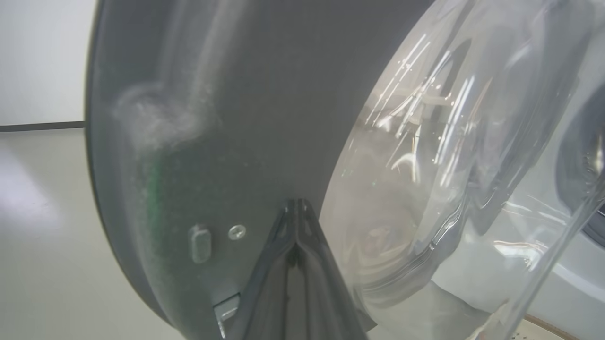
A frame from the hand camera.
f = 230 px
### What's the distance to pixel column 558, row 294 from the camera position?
14.6 in

